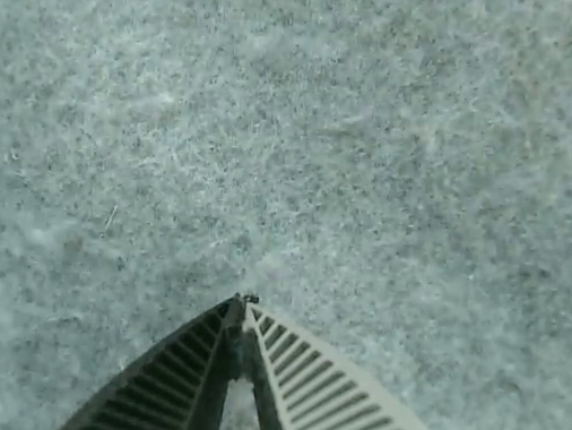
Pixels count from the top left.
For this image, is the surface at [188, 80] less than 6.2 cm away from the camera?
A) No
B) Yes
A) No
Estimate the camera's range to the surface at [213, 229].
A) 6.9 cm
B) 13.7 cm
B) 13.7 cm
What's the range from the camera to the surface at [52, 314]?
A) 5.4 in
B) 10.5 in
A) 5.4 in
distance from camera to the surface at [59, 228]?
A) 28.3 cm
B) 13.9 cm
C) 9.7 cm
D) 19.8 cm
B) 13.9 cm
